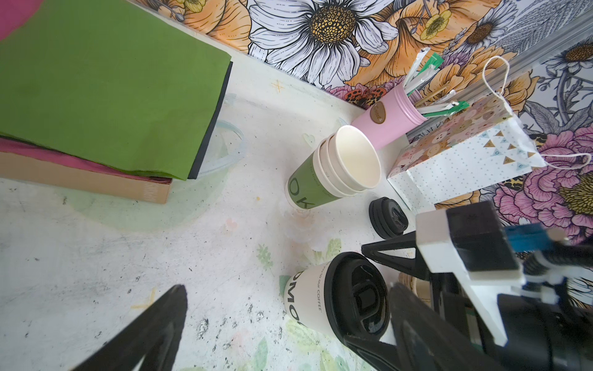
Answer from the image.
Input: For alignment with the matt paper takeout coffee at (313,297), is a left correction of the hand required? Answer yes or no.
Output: No.
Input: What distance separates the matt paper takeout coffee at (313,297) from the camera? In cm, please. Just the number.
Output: 22.9
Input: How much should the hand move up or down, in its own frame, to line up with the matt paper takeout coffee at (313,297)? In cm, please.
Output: 12.5 down
